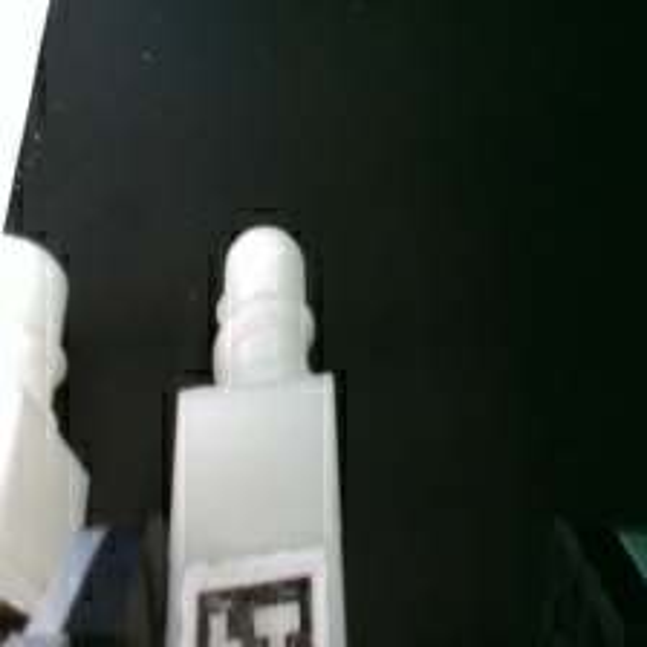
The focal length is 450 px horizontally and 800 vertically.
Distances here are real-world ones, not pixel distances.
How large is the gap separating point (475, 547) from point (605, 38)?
0.12m

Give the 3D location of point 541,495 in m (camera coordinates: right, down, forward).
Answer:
(0.054, 0.025, 0.116)

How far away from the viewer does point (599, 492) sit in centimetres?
11.6

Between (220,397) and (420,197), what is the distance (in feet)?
0.26

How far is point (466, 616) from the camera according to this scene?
0.352 ft

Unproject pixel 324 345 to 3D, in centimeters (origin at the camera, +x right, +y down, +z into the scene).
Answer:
(-0.1, 0.4, 12.7)

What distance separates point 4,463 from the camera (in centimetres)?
8.7

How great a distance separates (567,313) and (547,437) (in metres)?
0.02

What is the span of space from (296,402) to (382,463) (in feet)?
0.12

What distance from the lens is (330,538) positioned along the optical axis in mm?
81

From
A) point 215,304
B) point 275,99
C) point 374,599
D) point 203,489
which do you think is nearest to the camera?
point 203,489

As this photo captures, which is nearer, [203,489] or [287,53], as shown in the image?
[203,489]

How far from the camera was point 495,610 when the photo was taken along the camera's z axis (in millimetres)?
107

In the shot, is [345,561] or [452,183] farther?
[452,183]

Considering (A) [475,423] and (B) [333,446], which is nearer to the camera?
(B) [333,446]

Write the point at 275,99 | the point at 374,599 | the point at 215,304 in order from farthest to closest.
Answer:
the point at 275,99 → the point at 215,304 → the point at 374,599

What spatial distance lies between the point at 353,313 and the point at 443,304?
2.6cm

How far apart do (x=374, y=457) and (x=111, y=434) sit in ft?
0.22

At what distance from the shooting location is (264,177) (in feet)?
0.47

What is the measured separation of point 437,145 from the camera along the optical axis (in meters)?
0.15

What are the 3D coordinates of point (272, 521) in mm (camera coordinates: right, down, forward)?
(-10, 21, 82)

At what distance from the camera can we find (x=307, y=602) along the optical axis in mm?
78

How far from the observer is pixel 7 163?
14.3 centimetres
